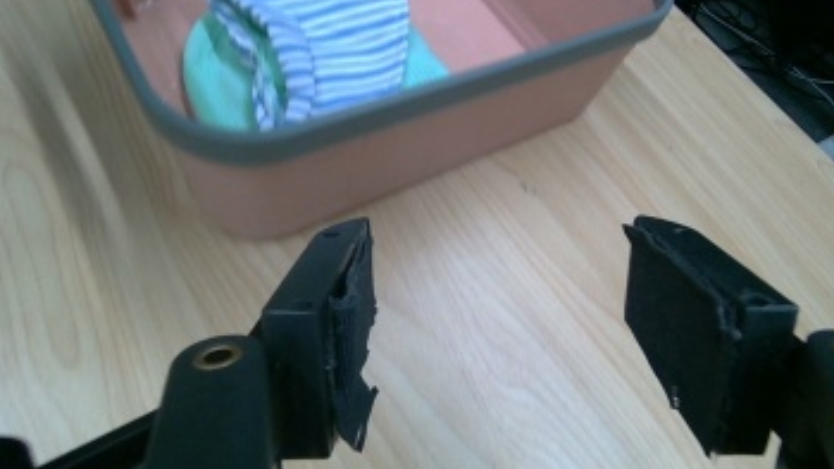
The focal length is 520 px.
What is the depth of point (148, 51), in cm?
28.3
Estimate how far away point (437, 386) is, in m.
0.232
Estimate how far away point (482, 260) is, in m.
0.271
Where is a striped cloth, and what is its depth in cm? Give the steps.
Position in the image: (318, 20)
Endpoints: (238, 51), (407, 1)
Apparent size = sqrt((407 - 238)^2 + (51 - 1)^2) = 176 px
True size ≈ 9.8 cm
Distance from the camera = focal length * true size / apparent size = 520 * 9.8 / 176 = 29.0 cm
